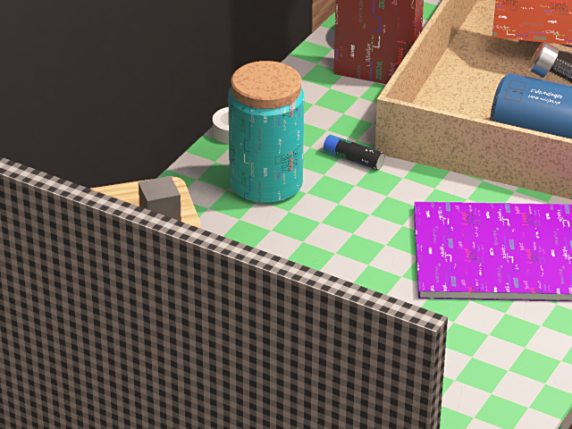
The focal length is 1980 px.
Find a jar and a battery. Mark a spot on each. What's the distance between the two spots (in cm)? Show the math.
Jar: at (265, 131), depth: about 213.8 cm
Battery: at (354, 152), depth: about 225.3 cm
Difference across the image: about 10.1 cm
Depth difference = 225.3 - 213.8 = 11.5 cm
Distance = sqrt(difference across the image^2 + depth difference^2) = sqrt(10.1^2 + 11.5^2) = 15.3 cm
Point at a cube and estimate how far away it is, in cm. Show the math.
Pixel: (161, 197)
Opposite edges: (138, 198), (180, 198)
Apparent span = 180 - 138 = 42 px
True span: about 4.3 cm
Distance from the camera = focal length * true span / apparent span = 1980 * 4.3 / 42 = 202.7 cm
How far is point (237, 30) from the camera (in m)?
2.96
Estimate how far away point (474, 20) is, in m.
2.51
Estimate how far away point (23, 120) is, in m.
2.51
